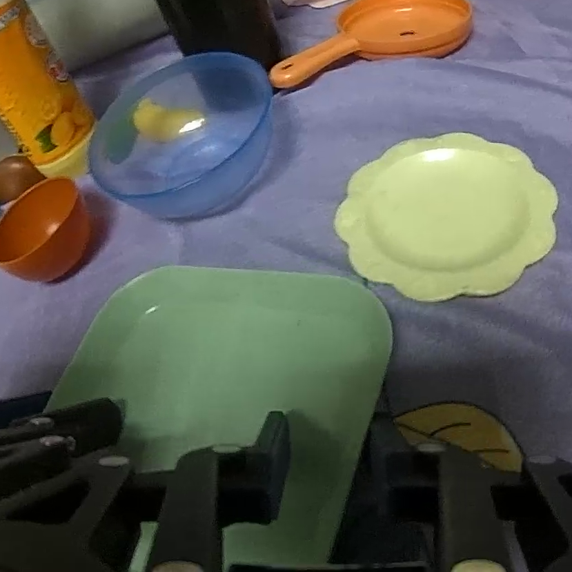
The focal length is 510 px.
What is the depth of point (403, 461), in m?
0.10
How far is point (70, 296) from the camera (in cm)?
25.9
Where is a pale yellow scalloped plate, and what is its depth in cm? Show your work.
Pixel: (450, 214)
Endpoints: (335, 229), (557, 204)
Apparent span = √((557 - 335)² + (229 - 204)²) = 223 px
Physical span ≈ 10.0 cm
Depth = focal length × physical span / apparent span = 510 × 10.0 / 223 = 22.9 cm
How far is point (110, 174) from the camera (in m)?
0.25
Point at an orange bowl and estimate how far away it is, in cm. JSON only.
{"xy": [36, 248], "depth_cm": 23.4}
